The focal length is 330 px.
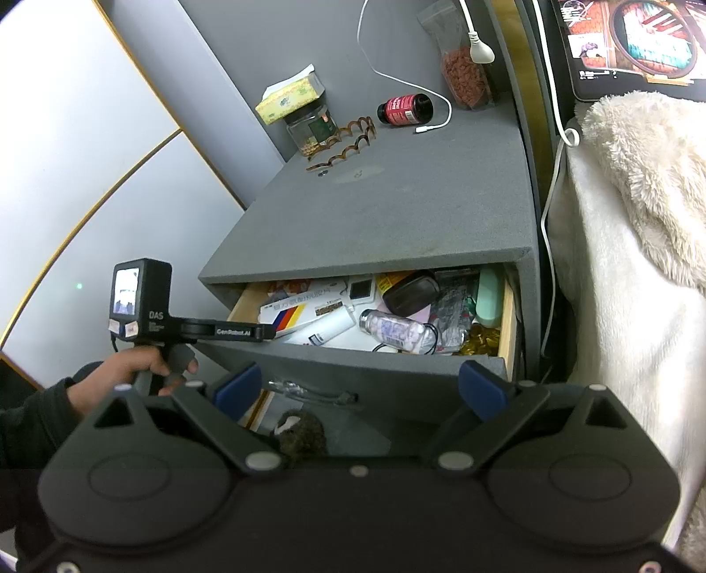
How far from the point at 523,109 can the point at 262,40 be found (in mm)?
544

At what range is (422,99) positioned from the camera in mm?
466

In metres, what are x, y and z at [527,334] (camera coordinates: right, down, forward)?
(0.183, 0.041, 0.328)

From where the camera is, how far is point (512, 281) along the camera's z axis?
0.27 m

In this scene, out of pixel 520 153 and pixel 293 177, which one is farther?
pixel 293 177

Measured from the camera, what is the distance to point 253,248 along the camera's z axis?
452 millimetres

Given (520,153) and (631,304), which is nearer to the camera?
(631,304)

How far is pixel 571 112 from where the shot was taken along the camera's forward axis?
12.93 inches

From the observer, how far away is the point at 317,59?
53.0 cm

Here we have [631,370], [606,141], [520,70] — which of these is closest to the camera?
[631,370]

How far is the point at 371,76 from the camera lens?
533 millimetres

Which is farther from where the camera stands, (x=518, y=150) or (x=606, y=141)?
(x=518, y=150)

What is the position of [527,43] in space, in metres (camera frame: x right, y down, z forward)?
(0.188, -0.285, 0.251)

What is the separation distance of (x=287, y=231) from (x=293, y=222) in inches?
0.65

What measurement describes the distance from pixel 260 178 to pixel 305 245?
1.654ft

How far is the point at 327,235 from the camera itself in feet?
1.25

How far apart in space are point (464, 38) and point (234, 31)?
48.8cm

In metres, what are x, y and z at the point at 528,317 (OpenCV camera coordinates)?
(0.171, 0.021, 0.305)

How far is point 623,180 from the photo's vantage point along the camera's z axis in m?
0.20

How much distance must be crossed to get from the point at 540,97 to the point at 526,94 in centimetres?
1.8

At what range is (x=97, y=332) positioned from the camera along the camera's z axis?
435 mm

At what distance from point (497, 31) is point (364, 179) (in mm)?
268

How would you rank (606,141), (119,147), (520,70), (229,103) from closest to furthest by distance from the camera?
1. (606,141)
2. (520,70)
3. (119,147)
4. (229,103)
